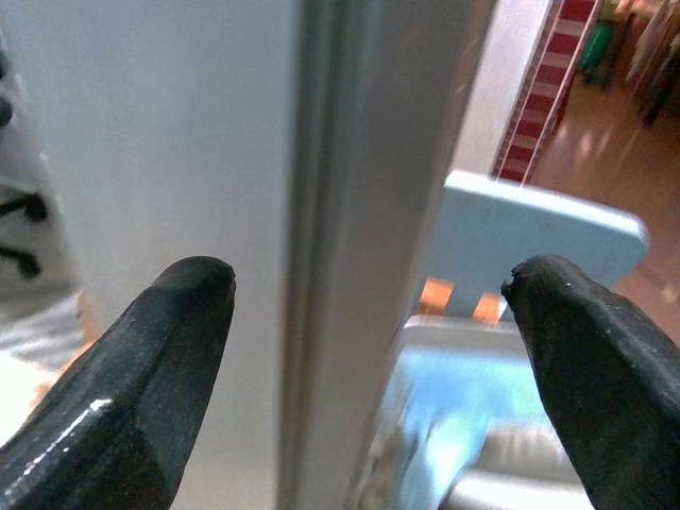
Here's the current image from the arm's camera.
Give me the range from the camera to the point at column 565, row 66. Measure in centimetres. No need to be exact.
74 cm
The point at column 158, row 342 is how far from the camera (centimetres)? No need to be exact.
6 cm
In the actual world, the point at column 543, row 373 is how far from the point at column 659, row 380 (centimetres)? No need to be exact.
3 cm
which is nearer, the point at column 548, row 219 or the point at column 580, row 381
the point at column 580, row 381
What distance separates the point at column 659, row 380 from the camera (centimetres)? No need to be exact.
6 cm
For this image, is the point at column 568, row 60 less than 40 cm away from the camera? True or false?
false
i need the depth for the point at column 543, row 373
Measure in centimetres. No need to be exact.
9 cm
